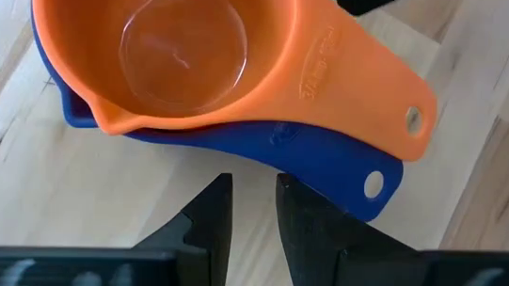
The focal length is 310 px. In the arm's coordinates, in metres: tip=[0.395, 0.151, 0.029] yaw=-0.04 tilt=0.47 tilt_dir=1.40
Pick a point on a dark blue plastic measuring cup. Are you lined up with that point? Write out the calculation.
Dark blue plastic measuring cup: pixel (304, 152)
Spot straight below the gripper: (247, 184)
Gap right in the picture ≈ 0.013 m
Gap up in the picture ≈ 0.012 m
Picture right, in the arm's axes = (cos(yaw), sin(yaw)) = (cos(-0.04), sin(-0.04)) = (0.999, -0.040)
Picture up, in the arm's axes = (-sin(yaw), cos(yaw)) = (0.040, 0.999)
Move = gap right × picture right + gap up × picture up = 0.013 × (0.999, -0.040) + 0.012 × (0.040, 0.999) = (0.013, 0.011) m
Goal = tip + move = (0.395, 0.151) + (0.013, 0.011) = (0.408, 0.162) m
Distance to move = √(0.013² + 0.011²) = 0.017 m
Lined up (within 0.02 m)? 0.017 < 0.02, so yes
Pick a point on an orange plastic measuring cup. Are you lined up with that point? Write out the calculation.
Orange plastic measuring cup: pixel (201, 53)
Spot straight below the gripper: (247, 184)
Gap right in the picture ≈ -0.021 m
Gap up in the picture ≈ 0.057 m
Picture right, in the arm's axes = (cos(yaw), sin(yaw)) = (cos(-0.04), sin(-0.04)) = (0.999, -0.040)
Picture up, in the arm's axes = (-sin(yaw), cos(yaw)) = (0.040, 0.999)
Move = gap right × picture right + gap up × picture up = -0.021 × (0.999, -0.040) + 0.057 × (0.040, 0.999) = (-0.019, 0.058) m
Goal = tip + move = (0.395, 0.151) + (-0.019, 0.058) = (0.376, 0.209) m
Distance to move = √((-0.019)² + 0.058²) = 0.061 m
Lined up (within 0.02 m)? 0.061 ≥ 0.02, so no
